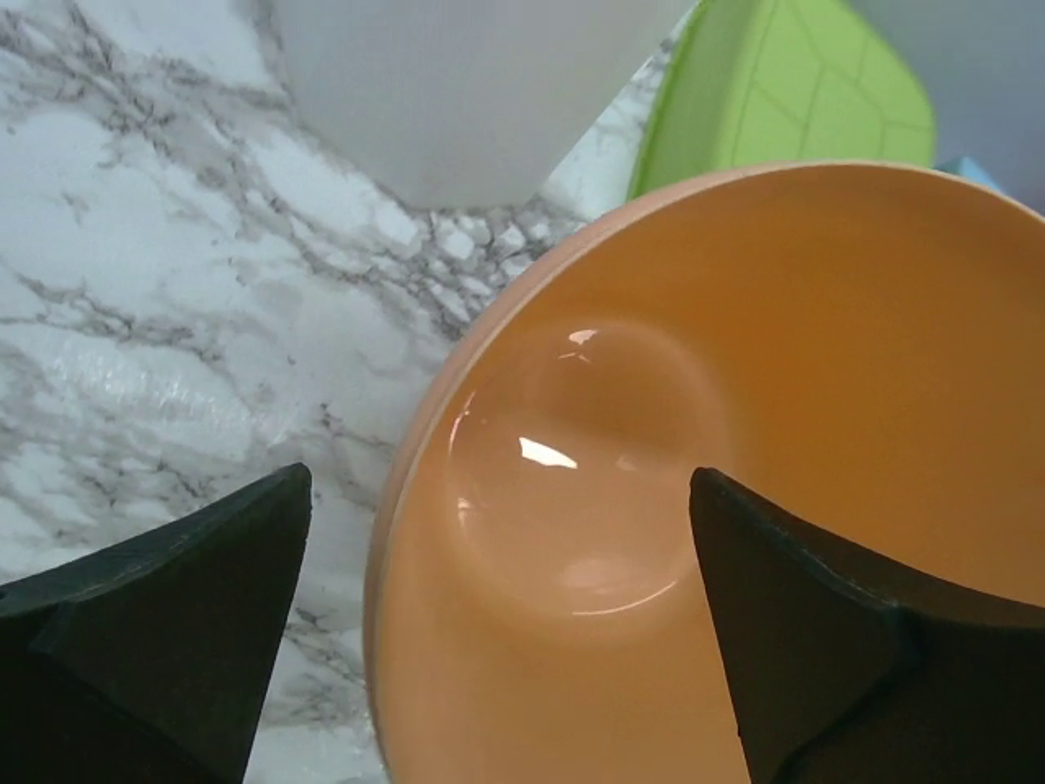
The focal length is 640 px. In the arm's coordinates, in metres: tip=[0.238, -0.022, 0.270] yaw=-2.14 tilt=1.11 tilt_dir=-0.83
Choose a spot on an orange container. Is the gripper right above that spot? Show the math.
Orange container: pixel (825, 368)
Where the gripper would land: (312, 501)
Error right in the image ~ 0.131 m
Error up in the image ~ 0.042 m
Image right, in the arm's axes = (cos(yaw), sin(yaw)) = (cos(-2.14), sin(-2.14)) = (-0.539, -0.842)
Image up, in the arm's axes = (-sin(yaw), cos(yaw)) = (0.842, -0.539)
Move = error right * image right + error up * image up = 0.131 * (-0.539, -0.842) + 0.042 * (0.842, -0.539) = (-0.035, -0.133) m
Target = tip + move = (0.238, -0.022) + (-0.035, -0.133) = (0.203, -0.155) m
Distance to move = sqrt((-0.035)**2 + (-0.133)**2) = 0.138 m
Lined up (within 0.02 m)? 0.138 >= 0.02, so no
